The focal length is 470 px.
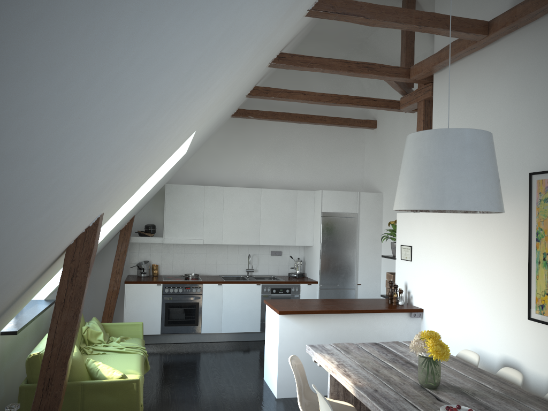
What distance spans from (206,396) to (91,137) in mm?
4318

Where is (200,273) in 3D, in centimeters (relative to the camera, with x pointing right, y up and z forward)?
(-121, -112, 779)

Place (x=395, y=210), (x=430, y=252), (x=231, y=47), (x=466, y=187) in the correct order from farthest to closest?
(x=430, y=252) > (x=395, y=210) > (x=466, y=187) > (x=231, y=47)

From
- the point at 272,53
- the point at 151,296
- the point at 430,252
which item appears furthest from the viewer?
the point at 151,296

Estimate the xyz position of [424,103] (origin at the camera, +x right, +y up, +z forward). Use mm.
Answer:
(1758, 1200, 5559)

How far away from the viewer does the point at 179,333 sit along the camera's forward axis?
6959 millimetres

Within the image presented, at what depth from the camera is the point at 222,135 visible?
793cm

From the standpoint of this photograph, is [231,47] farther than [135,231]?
No

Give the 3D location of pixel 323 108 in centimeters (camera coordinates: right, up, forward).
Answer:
(87, 170, 837)

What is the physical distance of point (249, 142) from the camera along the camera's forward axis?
8043mm

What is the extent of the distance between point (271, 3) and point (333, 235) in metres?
5.83

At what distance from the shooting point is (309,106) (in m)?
8.31

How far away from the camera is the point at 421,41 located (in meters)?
6.60

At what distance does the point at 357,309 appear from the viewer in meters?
5.20

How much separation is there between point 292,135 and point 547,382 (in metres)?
5.56

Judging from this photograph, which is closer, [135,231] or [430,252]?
[430,252]

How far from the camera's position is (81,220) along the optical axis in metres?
2.34

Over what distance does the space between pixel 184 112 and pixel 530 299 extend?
311cm

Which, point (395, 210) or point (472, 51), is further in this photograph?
point (472, 51)

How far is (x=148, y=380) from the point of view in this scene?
5367 millimetres

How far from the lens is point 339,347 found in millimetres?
4081

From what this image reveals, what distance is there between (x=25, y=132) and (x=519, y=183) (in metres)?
4.03

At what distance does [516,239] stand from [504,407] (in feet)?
5.33
